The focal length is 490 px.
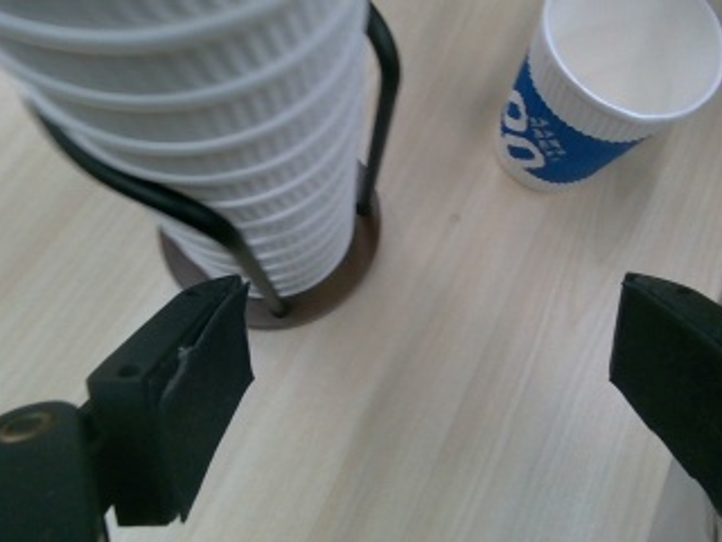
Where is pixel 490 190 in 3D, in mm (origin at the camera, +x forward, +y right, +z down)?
(267, 72, -44)

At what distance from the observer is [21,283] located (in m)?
0.237

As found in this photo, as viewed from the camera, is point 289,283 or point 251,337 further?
point 251,337

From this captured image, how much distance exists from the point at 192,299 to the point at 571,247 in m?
0.227

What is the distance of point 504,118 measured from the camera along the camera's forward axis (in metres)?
0.250

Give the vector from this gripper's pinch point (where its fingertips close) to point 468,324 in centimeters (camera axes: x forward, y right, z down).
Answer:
(13.4, 4.0, 1.9)

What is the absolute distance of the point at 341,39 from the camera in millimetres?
97

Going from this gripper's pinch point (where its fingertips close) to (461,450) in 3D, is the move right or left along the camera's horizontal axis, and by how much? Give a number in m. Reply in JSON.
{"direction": "right", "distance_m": 0.033}

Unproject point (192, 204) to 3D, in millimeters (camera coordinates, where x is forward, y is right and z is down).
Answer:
(117, -39, -16)

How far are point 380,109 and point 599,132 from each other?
0.100 metres

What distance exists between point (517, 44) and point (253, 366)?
243mm

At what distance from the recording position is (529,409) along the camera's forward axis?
23.8 cm

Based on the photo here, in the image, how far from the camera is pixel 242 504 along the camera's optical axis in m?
0.219

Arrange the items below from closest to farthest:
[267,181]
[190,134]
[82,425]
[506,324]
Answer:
[82,425] → [190,134] → [267,181] → [506,324]

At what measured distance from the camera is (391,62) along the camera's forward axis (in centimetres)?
14.1

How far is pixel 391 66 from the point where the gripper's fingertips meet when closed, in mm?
74

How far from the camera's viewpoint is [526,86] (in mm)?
214

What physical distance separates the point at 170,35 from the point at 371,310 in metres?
0.187

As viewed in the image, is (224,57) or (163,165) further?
(163,165)

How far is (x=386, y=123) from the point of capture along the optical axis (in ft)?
0.543

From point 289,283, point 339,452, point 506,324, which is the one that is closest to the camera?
point 289,283

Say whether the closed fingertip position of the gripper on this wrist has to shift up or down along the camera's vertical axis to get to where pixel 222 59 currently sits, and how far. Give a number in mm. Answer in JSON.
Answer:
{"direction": "up", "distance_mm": 41}

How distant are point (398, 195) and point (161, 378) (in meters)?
0.207

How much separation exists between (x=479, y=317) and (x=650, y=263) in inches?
4.11

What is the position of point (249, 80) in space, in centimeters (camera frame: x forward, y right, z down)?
(8.4, -1.9, -3.2)

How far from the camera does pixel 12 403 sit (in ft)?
0.733

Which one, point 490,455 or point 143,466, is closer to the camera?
point 143,466
